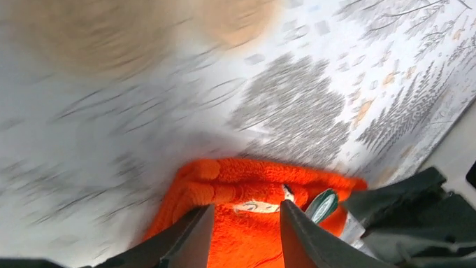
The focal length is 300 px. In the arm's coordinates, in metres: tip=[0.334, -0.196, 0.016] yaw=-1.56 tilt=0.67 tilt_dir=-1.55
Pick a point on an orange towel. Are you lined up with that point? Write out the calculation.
Orange towel: at (245, 185)
Spot straight below the gripper: (240, 198)
Offset right in the picture ≈ 0.005 m
Offset up in the picture ≈ 0.004 m
Picture right, in the arm's axes = (cos(yaw), sin(yaw)) = (cos(-1.56), sin(-1.56)) = (0.011, -1.000)
Picture up, in the arm's axes = (-sin(yaw), cos(yaw)) = (1.000, 0.011)
Move = offset right × picture right + offset up × picture up = 0.005 × (0.011, -1.000) + 0.004 × (1.000, 0.011) = (0.004, -0.005) m
Target = tip + move = (0.334, -0.196) + (0.004, -0.005) = (0.338, -0.201) m
Length of the move = √(0.004² + (-0.005)²) = 0.006 m
Lined up (within 0.02 m)? 0.006 < 0.02, so yes
